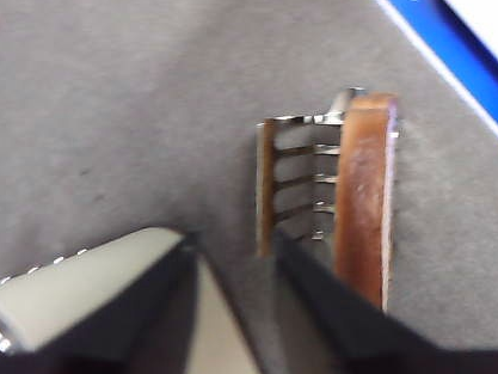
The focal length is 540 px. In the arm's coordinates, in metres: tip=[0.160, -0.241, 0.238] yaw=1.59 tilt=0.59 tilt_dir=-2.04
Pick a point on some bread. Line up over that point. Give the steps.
Bread: pixel (367, 197)
Where the gripper would land: (358, 200)
Offset right in the image ≈ 0.003 m
Offset up in the image ≈ 0.001 m
Image right, in the arm's axes = (cos(yaw), sin(yaw)) = (cos(1.59), sin(1.59)) = (-0.019, 1.000)
Image up, in the arm's axes = (-sin(yaw), cos(yaw)) = (-1.000, -0.019)
Move = offset right × image right + offset up × image up = 0.003 × (-0.019, 1.000) + 0.001 × (-1.000, -0.019) = (-0.001, 0.003) m
Goal = tip + move = (0.160, -0.241) + (-0.001, 0.003) = (0.159, -0.238) m
Distance to move = √((-0.001)² + 0.003²) = 0.003 m
Lined up already (within 0.02 m)? 0.003 < 0.02, so yes
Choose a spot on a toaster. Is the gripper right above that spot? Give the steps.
Toaster: pixel (71, 292)
Where the gripper would land: (358, 200)
Offset right in the image ≈ -0.148 m
Offset up in the image ≈ -0.062 m
Image right, in the arm's axes = (cos(yaw), sin(yaw)) = (cos(1.59), sin(1.59)) = (-0.019, 1.000)
Image up, in the arm's axes = (-sin(yaw), cos(yaw)) = (-1.000, -0.019)
Move = offset right × image right + offset up × image up = -0.148 × (-0.019, 1.000) + (-0.062) × (-1.000, -0.019) = (0.065, -0.147) m
Goal = tip + move = (0.160, -0.241) + (0.065, -0.147) = (0.225, -0.388) m
Distance to move = √(0.065² + (-0.147)²) = 0.161 m
Lined up (within 0.02 m)? 0.161 ≥ 0.02, so no
